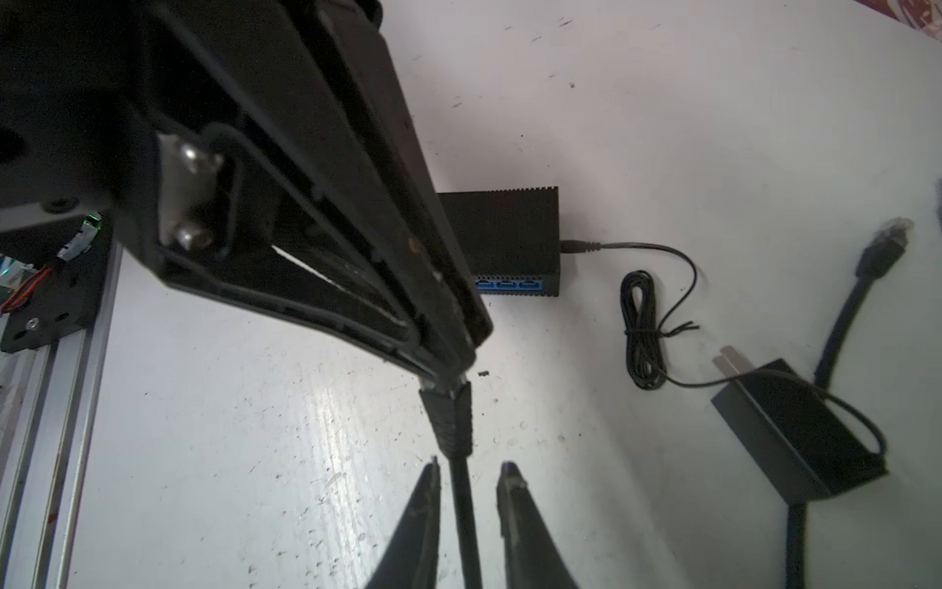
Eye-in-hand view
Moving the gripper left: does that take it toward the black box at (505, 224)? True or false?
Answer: False.
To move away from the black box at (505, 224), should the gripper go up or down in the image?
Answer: down
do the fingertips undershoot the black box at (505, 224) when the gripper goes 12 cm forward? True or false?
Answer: True.
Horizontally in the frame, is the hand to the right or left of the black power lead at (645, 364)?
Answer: left
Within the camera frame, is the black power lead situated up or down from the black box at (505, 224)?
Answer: down
